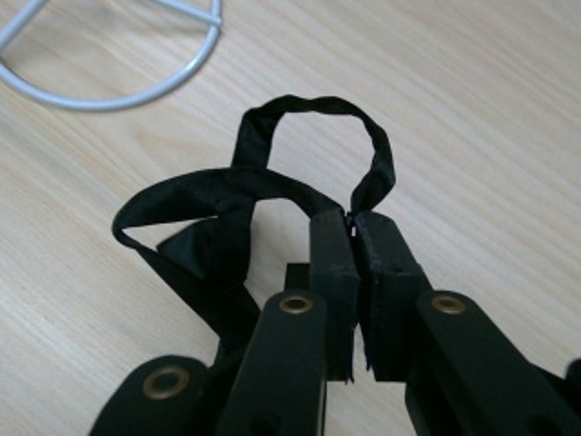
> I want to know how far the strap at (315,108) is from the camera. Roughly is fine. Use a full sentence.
The picture puts the strap at (315,108) at a depth of 227 millimeters.
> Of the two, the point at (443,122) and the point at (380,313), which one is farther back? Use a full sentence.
Comparing the point at (380,313) and the point at (443,122), the more distant object is the point at (443,122).
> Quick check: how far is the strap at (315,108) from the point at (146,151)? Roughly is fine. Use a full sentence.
Between the strap at (315,108) and the point at (146,151), the distance is 96 millimeters.
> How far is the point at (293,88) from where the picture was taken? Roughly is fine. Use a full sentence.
The point at (293,88) appears at a camera distance of 231 millimeters.
